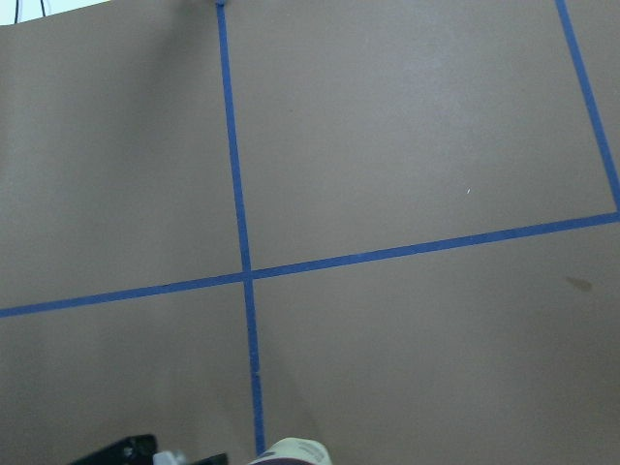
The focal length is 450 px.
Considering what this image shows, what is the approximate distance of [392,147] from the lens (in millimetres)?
503

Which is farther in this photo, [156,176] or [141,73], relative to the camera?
[141,73]

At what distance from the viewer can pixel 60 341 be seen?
1.659 ft

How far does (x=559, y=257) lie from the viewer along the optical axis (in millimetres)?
453

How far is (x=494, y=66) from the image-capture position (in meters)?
0.508

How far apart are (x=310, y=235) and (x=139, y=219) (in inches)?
8.03

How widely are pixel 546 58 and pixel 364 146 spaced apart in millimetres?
227

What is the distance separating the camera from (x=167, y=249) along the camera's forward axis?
1.682ft

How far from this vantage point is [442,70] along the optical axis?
1.691 ft

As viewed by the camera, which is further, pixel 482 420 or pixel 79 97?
pixel 79 97

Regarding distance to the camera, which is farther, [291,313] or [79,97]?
[79,97]

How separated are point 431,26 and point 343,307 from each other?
0.346 m

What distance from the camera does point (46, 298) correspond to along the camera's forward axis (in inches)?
20.46

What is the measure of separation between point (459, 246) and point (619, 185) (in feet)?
0.575

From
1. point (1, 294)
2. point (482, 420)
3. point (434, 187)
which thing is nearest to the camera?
point (482, 420)

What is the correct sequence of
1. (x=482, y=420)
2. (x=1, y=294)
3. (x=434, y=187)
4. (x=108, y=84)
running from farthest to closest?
(x=108, y=84) > (x=1, y=294) > (x=434, y=187) > (x=482, y=420)

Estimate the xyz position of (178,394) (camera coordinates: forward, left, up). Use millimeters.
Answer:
(474, 140, -174)

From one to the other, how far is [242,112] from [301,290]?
22.6 centimetres

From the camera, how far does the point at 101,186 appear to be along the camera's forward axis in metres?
0.543

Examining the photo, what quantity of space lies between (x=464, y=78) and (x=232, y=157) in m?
0.281

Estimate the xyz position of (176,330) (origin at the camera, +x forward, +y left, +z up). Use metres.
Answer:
(0.490, 0.146, -0.110)

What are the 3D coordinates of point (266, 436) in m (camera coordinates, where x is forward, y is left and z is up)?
(0.453, 0.044, -0.209)

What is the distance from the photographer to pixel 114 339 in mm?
497
